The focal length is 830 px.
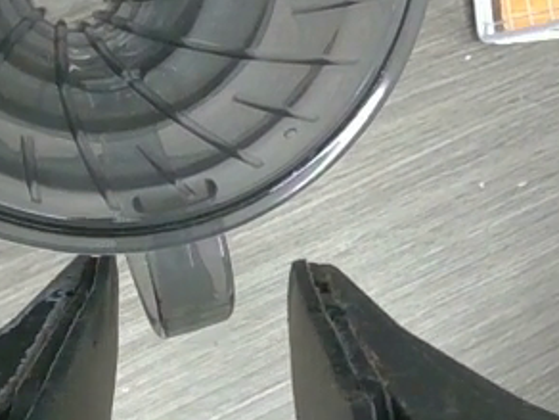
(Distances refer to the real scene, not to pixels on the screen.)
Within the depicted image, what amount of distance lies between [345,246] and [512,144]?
94 mm

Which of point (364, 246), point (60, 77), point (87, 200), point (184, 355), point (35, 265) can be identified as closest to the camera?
point (87, 200)

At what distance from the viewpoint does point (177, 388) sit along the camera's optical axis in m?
0.344

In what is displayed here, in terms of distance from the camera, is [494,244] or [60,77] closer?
[60,77]

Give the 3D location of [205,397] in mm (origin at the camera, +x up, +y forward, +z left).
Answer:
(-78, 349, 31)

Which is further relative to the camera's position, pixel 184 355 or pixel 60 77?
pixel 184 355

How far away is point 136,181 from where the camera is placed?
140mm

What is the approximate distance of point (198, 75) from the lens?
0.162m

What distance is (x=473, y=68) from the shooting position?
0.379 metres

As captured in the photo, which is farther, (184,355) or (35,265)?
(184,355)

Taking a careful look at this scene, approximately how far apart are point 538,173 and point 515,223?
0.026 metres

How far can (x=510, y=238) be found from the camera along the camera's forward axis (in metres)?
0.392

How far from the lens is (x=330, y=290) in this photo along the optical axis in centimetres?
11.9

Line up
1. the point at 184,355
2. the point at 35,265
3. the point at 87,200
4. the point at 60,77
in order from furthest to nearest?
the point at 184,355, the point at 35,265, the point at 60,77, the point at 87,200

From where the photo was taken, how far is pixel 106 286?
0.411 feet

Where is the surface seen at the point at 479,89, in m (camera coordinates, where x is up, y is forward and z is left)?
(0.055, 0.380, -0.090)

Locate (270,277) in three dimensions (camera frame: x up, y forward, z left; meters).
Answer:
(-0.028, 0.354, 0.004)

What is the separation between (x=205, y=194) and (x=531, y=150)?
0.285 m

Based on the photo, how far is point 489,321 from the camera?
391 mm

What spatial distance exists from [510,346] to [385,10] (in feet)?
0.929

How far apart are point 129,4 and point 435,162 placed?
0.228 m

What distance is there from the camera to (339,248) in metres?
0.364

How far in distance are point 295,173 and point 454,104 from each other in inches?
9.97
